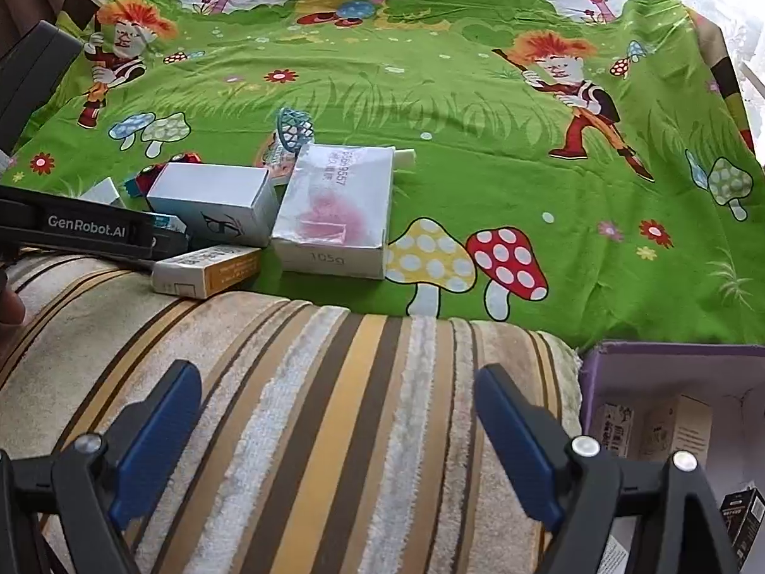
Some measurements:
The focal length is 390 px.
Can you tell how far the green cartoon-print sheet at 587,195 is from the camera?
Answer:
Maybe 0.266 m.
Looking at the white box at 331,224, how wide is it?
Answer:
I'd estimate 0.065 m.
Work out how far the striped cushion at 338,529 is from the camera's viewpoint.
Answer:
The depth is 0.091 m.
